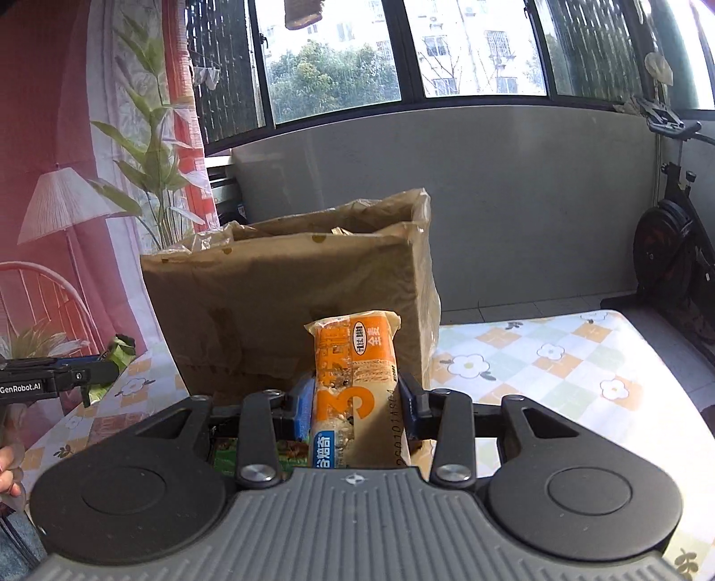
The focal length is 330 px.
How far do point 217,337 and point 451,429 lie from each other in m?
0.288

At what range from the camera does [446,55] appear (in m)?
1.281

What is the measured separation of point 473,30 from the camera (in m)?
1.196

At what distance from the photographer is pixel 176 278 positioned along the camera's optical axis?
0.972ft

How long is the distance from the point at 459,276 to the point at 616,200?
0.957 meters

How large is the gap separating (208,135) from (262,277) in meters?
1.800

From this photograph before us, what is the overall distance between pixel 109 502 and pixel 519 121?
1.656 m

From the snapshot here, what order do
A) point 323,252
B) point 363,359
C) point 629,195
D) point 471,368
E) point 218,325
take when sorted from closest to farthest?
point 363,359, point 323,252, point 218,325, point 471,368, point 629,195

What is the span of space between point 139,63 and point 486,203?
1.443 metres

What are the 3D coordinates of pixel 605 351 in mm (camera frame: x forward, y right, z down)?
(368, 355, 81)

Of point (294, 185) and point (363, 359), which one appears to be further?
point (294, 185)

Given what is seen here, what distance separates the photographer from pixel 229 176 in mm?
1437

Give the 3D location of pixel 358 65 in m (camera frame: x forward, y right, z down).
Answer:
(1.366, 0.021, -1.130)

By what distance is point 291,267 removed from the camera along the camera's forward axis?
0.253 m

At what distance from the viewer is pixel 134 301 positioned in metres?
0.633

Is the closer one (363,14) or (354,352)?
(354,352)

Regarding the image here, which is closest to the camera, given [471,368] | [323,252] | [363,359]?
[363,359]

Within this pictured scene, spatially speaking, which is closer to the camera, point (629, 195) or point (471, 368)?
point (471, 368)

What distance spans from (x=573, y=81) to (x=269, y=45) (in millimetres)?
1611

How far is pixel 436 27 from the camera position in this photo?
1.223 meters

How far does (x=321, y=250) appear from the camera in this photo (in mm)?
242

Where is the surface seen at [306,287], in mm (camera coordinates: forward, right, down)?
(258, -37, -6)

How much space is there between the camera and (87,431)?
1.213 feet
